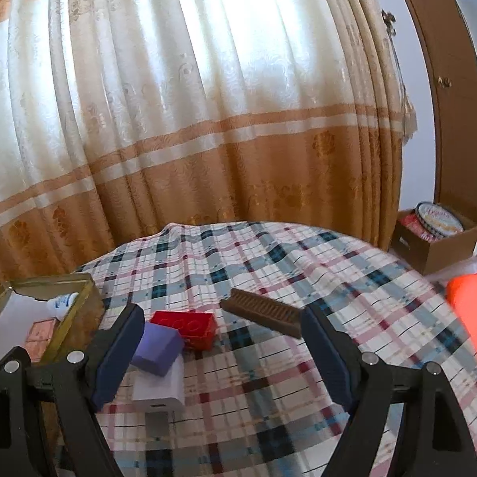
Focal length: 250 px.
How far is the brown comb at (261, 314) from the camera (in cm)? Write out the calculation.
Actual size ≈ 2.8 cm
Opposite edges: (258, 325), (269, 297)
Apparent size = √((269 - 258)² + (325 - 297)²) = 30 px
Depth = focal length × actual size / apparent size = 250 × 2.8 / 30 = 23.3 cm
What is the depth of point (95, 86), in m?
0.45
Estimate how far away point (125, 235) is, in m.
0.61
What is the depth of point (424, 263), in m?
0.63
